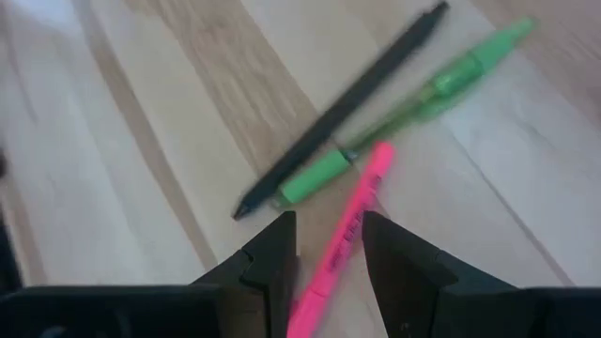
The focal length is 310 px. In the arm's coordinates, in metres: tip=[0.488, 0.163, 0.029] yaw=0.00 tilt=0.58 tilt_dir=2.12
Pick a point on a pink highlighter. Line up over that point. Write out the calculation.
Pink highlighter: pixel (343, 234)
Going straight down, the gripper lands at: (347, 220)
Error right in the image ≈ -0.002 m
Error up in the image ≈ -0.007 m
Image right, in the arm's axes = (cos(yaw), sin(yaw)) = (cos(0.00), sin(0.00)) = (1.000, 0.000)
Image up, in the arm's axes = (-sin(yaw), cos(yaw)) = (0.000, 1.000)
Move = error right × image right + error up × image up = -0.002 × (1.000, 0.000) + (-0.007) × (0.000, 1.000) = (-0.002, -0.007) m
Target = tip + move = (0.488, 0.163) + (-0.002, -0.007) = (0.486, 0.156) m
Distance to move = √((-0.002)² + (-0.007)²) = 0.007 m
Lined up before the move (within 0.02 m)? 0.007 < 0.02, so yes
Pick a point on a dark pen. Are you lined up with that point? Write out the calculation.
Dark pen: pixel (339, 112)
Going straight down, the gripper lands at: (347, 220)
Error right in the image ≈ -0.004 m
Error up in the image ≈ 0.052 m
Image right, in the arm's axes = (cos(yaw), sin(yaw)) = (cos(0.00), sin(0.00)) = (1.000, 0.000)
Image up, in the arm's axes = (-sin(yaw), cos(yaw)) = (0.000, 1.000)
Move = error right × image right + error up × image up = -0.004 × (1.000, 0.000) + 0.052 × (0.000, 1.000) = (-0.004, 0.052) m
Target = tip + move = (0.488, 0.163) + (-0.004, 0.052) = (0.484, 0.215) m
Distance to move = √((-0.004)² + 0.052²) = 0.052 m
Lined up (within 0.02 m)? 0.052 ≥ 0.02, so no
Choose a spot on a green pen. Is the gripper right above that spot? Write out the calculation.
Green pen: pixel (423, 94)
Going straight down, the gripper lands at: (347, 220)
Error right in the image ≈ 0.036 m
Error up in the image ≈ 0.056 m
Image right, in the arm's axes = (cos(yaw), sin(yaw)) = (cos(0.00), sin(0.00)) = (1.000, 0.000)
Image up, in the arm's axes = (-sin(yaw), cos(yaw)) = (0.000, 1.000)
Move = error right × image right + error up × image up = 0.036 × (1.000, 0.000) + 0.056 × (0.000, 1.000) = (0.036, 0.056) m
Target = tip + move = (0.488, 0.163) + (0.036, 0.056) = (0.524, 0.219) m
Distance to move = √(0.036² + 0.056²) = 0.067 m
Lined up (within 0.02 m)? 0.067 ≥ 0.02, so no
